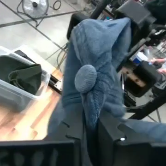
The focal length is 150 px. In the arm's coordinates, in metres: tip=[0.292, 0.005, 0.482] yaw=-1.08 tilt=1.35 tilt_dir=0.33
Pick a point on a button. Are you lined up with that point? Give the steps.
Button: pixel (86, 79)
Spot straight below the gripper: (88, 110)
Offset right in the image ≈ -0.016 m
Offset up in the image ≈ 0.003 m
Image right, in the arm's axes = (cos(yaw), sin(yaw)) = (cos(-1.08), sin(-1.08)) = (0.471, -0.882)
Image up, in the arm's axes = (-sin(yaw), cos(yaw)) = (0.882, 0.471)
Move = offset right · image right + offset up · image up = -0.016 · (0.471, -0.882) + 0.003 · (0.882, 0.471) = (-0.005, 0.016) m
Goal = tip + move = (0.292, 0.005) + (-0.005, 0.016) = (0.287, 0.021) m
Distance to move = √((-0.005)² + 0.016²) = 0.017 m
Lined up (within 0.02 m)? 0.017 < 0.02, so yes
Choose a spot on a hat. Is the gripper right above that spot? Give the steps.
Hat: pixel (99, 55)
Spot straight below the gripper: (88, 110)
Offset right in the image ≈ -0.013 m, after correcting for the viewing angle (in raw pixels, the point is right of the landing spot)
Offset up in the image ≈ 0.023 m
Image right, in the arm's axes = (cos(yaw), sin(yaw)) = (cos(-1.08), sin(-1.08)) = (0.471, -0.882)
Image up, in the arm's axes = (-sin(yaw), cos(yaw)) = (0.882, 0.471)
Move = offset right · image right + offset up · image up = -0.013 · (0.471, -0.882) + 0.023 · (0.882, 0.471) = (0.014, 0.022) m
Goal = tip + move = (0.292, 0.005) + (0.014, 0.022) = (0.306, 0.027) m
Distance to move = √(0.014² + 0.022²) = 0.026 m
Lined up (within 0.02 m)? 0.026 ≥ 0.02, so no
